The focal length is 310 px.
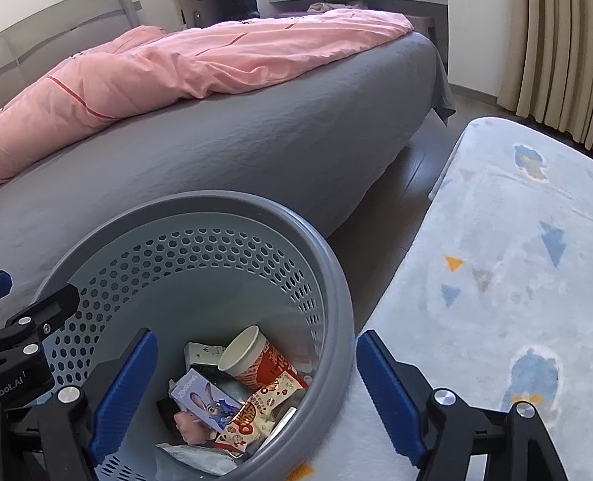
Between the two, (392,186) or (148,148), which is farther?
(392,186)

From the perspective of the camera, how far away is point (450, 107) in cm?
90.3

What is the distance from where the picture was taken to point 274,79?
0.436 metres

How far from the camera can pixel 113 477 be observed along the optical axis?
0.435ft

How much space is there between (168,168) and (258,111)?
15.5 cm

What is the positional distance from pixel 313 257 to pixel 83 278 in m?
0.219

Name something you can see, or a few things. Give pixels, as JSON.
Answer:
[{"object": "pale blue patterned rug", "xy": [536, 268]}]

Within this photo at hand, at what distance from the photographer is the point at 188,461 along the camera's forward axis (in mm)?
268

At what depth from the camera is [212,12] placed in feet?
4.793

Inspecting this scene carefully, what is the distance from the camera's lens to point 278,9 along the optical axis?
205.0cm

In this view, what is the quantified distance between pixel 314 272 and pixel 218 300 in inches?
7.42

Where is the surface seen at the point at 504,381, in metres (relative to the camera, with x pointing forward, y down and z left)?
(0.145, 0.083, -0.131)

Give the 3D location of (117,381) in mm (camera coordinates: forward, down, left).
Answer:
(73, 42, 52)

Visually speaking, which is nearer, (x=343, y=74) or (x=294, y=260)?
(x=294, y=260)

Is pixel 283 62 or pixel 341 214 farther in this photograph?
pixel 341 214

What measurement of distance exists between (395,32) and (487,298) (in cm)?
81.4

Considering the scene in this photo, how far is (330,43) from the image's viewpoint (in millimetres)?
540

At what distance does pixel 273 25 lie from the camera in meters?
0.557
